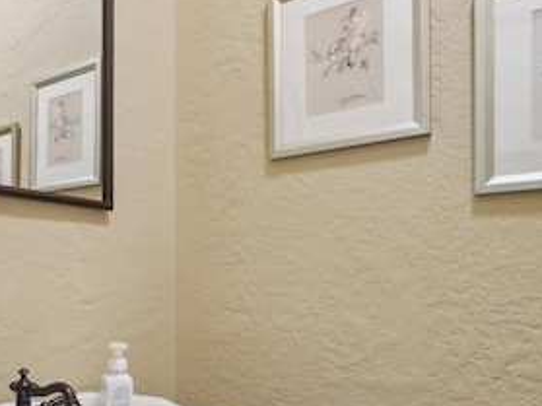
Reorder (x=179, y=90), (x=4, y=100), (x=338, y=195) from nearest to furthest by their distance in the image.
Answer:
1. (x=4, y=100)
2. (x=338, y=195)
3. (x=179, y=90)

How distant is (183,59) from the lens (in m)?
1.29

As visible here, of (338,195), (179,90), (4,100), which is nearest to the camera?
(4,100)

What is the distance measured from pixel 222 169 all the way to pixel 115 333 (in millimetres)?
500

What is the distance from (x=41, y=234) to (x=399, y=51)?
2.69ft

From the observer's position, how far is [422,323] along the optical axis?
0.95 metres

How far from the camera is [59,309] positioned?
86 cm

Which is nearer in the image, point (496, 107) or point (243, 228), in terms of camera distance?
point (496, 107)

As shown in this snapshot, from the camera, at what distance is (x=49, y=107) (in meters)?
0.92

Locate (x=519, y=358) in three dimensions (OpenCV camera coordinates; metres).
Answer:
(0.44, 0.29, 0.89)

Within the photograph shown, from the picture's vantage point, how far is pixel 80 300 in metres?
0.91

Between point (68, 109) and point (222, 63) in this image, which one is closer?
point (68, 109)

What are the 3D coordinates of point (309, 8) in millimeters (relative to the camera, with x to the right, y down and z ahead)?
(62, -421, 1135)

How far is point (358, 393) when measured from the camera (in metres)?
0.97

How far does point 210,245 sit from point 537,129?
70 cm

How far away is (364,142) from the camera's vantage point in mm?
1035

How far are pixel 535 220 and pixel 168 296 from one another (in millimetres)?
813

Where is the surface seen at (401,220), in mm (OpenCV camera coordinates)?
(247, 49, 996)

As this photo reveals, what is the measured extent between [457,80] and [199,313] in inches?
29.9

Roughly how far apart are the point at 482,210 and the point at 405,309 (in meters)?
0.23

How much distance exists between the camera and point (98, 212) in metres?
0.99

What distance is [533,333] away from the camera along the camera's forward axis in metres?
0.89

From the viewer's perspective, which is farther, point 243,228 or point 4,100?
point 243,228
